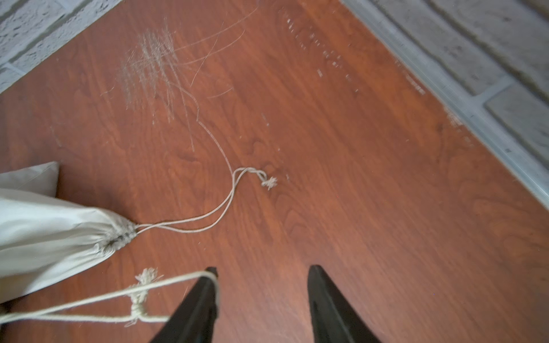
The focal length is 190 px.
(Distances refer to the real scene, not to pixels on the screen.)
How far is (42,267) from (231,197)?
236 millimetres

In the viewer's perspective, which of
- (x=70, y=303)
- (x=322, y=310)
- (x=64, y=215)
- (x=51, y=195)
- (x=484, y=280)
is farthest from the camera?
(x=51, y=195)

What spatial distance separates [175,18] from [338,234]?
16.54 inches

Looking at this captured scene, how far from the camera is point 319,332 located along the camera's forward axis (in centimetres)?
8.3

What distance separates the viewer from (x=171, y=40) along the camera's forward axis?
333mm

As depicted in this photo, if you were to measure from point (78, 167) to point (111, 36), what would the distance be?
0.800ft

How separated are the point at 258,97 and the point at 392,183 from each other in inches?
7.64

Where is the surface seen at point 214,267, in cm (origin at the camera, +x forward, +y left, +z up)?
(22.5, 5.9, -10.8)

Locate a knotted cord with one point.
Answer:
(166, 283)

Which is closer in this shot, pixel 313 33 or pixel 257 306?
pixel 257 306

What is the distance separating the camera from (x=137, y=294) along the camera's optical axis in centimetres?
24.3

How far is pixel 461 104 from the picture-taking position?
0.688ft

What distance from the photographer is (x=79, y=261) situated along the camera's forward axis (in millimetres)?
237

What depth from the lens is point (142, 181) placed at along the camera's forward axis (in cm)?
28.0

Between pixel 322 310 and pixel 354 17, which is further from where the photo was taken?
pixel 354 17

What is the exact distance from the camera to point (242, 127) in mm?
266

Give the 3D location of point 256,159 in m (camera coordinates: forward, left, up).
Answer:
(0.251, 0.011, 0.011)

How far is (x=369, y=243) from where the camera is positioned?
0.20 meters
